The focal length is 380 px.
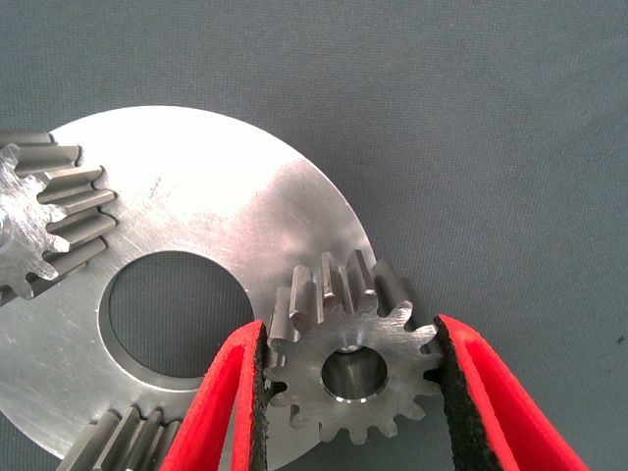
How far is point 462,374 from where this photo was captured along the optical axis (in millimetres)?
74

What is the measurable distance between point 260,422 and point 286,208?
0.208 feet

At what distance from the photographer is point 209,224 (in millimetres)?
117

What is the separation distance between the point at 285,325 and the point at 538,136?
10.3 centimetres

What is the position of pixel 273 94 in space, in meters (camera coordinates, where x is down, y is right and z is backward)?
(-0.045, -0.013, -0.114)

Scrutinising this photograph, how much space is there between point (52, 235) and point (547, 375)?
0.173 metres

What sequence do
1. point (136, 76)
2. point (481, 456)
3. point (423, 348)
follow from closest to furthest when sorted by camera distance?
point (481, 456)
point (423, 348)
point (136, 76)

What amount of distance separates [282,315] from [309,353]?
11mm

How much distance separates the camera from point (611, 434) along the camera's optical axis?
0.157 m

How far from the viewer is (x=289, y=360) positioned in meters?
0.085

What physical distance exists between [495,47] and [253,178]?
84mm

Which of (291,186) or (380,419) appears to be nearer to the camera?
(380,419)

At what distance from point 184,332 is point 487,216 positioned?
4.40 inches

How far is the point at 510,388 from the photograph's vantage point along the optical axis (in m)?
0.070

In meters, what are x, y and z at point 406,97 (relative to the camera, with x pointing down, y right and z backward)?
(-0.045, 0.028, -0.117)

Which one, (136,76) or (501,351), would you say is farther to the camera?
(501,351)

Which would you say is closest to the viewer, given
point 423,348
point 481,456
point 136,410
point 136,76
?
point 481,456

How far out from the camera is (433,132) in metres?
0.120

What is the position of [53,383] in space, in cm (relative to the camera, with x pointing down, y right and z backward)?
(4.8, -9.0, -12.7)

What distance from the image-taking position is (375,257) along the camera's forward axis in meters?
0.124

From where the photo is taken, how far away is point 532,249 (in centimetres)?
13.3

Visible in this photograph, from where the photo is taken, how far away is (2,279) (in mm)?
88
